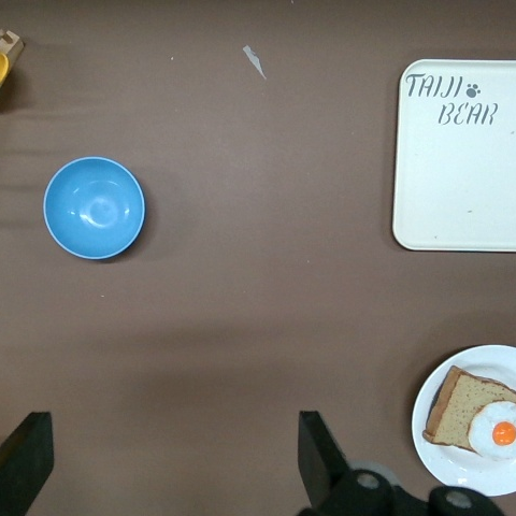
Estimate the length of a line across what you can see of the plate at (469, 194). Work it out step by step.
Real size ≈ 26.5 cm
Opposite edges: (468, 60), (468, 249)
Size in the image = 249 - 60 = 189 px
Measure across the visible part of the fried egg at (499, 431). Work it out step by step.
Real size ≈ 8.3 cm
Opposite edges: (499, 401), (499, 459)
Size in the image = 459 - 401 = 58 px
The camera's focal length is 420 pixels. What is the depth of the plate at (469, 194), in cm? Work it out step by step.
Depth = focal length · real size / size in the image = 420 · 26.5 / 189 = 58.9 cm
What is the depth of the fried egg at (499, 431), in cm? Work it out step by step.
Depth = focal length · real size / size in the image = 420 · 8.3 / 58 = 60.1 cm
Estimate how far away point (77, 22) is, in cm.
58.1
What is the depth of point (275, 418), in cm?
61.6
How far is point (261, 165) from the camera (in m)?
0.593
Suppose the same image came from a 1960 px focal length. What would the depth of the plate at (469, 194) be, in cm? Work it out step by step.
Depth = focal length · real size / size in the image = 1960 · 26.5 / 189 = 274.8 cm
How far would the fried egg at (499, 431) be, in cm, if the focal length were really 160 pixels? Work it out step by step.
Depth = focal length · real size / size in the image = 160 · 8.3 / 58 = 22.9 cm
